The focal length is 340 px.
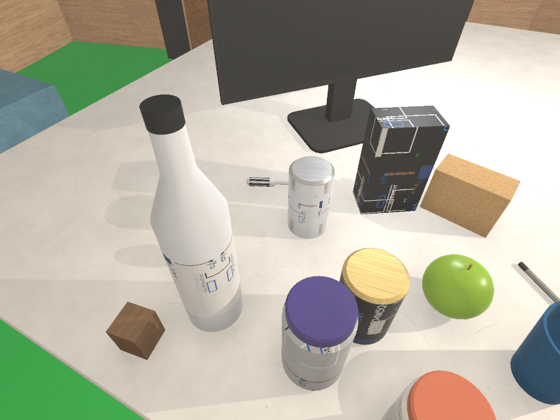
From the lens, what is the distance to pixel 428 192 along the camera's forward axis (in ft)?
1.872

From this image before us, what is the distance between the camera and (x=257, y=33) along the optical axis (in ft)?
1.877

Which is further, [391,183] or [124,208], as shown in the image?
[124,208]

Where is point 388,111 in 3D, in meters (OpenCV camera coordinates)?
(0.161, -0.145, 0.497)

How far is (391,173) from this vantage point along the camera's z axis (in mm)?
525

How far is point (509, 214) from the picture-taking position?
587mm

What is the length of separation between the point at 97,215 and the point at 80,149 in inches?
8.81

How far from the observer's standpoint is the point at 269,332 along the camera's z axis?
43.8 centimetres

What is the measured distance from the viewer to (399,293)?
35.4 cm

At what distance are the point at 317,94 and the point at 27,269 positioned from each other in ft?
2.417

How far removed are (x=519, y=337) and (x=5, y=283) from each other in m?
0.713

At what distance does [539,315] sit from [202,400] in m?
0.451

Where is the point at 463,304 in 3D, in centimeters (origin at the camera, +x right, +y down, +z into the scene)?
(22.1, 11.3, 40.4)

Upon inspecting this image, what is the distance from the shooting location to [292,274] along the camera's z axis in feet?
1.643

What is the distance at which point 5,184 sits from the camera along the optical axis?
0.642m

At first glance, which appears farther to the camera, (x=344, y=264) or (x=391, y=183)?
(x=391, y=183)

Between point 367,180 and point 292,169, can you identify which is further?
point 367,180
